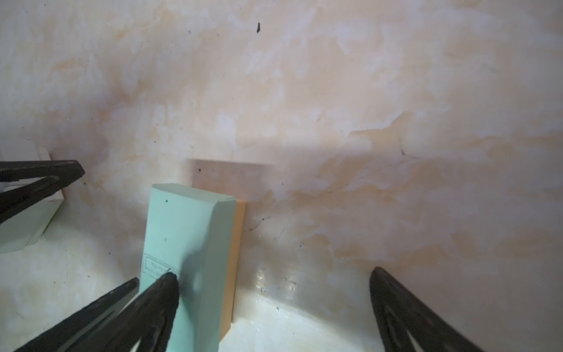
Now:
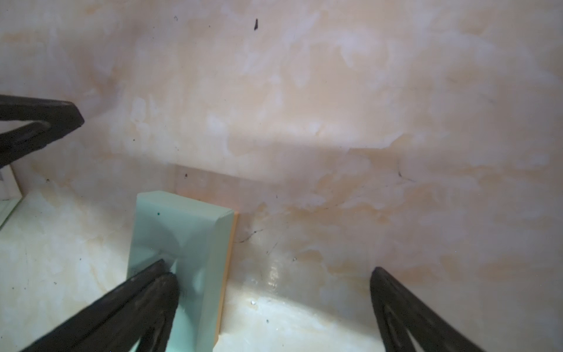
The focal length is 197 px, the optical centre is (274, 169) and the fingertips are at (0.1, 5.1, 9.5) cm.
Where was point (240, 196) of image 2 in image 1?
[248, 186]
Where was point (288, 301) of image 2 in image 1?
[297, 288]
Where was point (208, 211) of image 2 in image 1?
[209, 197]
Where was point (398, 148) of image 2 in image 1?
[400, 127]
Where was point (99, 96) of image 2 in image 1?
[127, 106]
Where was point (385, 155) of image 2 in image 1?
[386, 134]
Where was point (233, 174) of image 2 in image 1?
[241, 165]
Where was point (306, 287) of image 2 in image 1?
[314, 273]
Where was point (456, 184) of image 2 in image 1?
[463, 158]
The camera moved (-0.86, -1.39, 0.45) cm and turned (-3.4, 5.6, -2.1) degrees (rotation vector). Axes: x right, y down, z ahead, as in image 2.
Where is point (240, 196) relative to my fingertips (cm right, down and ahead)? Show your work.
Same point in image 1: (248, 186)
Lens distortion: small
Without the rotation = (248, 186) rotated by (3.4, -5.6, 2.1) degrees = (228, 173)
Shift in y = 173 - 196 = -23 px
Pixels from centre = 173 - 169 = 4 px
Depth = (focal length · move down - pixels from centre · move ahead) / shift = (197 · (-1.39) - 4 · 0.45) / (-23) = (-273.83 - 1.8) / (-23) = -275.63 / (-23) = 12.0 cm
Right of the camera = (x - centre x) · depth / focal length = (240 - 274) · 12.0 / 197 = -2.1 cm
Down from the camera = (y - centre y) · depth / focal length = (196 - 169) · 12.0 / 197 = 1.6 cm
From the fingertips = (right, down, depth) - fingertips = (-2.1, 1.6, 12.0) - (0.1, 5.1, 9.5) = (-2.2, -3.5, 2.5) cm
Would the fingertips close on that exact spot? no
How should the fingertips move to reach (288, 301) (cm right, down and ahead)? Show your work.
Same point in image 1: (297, 288)
Lens distortion: small
Without the rotation = (297, 288) rotated by (3.4, -5.6, 2.1) degrees = (273, 272)
Shift in y = 272 - 301 = -29 px
Pixels from centre = 272 - 169 = 103 px
Depth = (focal length · move down - pixels from centre · move ahead) / shift = (197 · (-1.39) - 103 · 0.45) / (-29) = (-273.83 - 46.35) / (-29) = -320.18 / (-29) = 11.0 cm
Right of the camera ≈ 0.8 cm
Down from the camera ≈ 6.9 cm
From the fingertips = (right, down, depth) - fingertips = (0.8, 6.9, 11.0) - (0.1, 5.1, 9.5) = (0.7, 1.8, 1.5) cm
Would the fingertips close on that exact spot? no
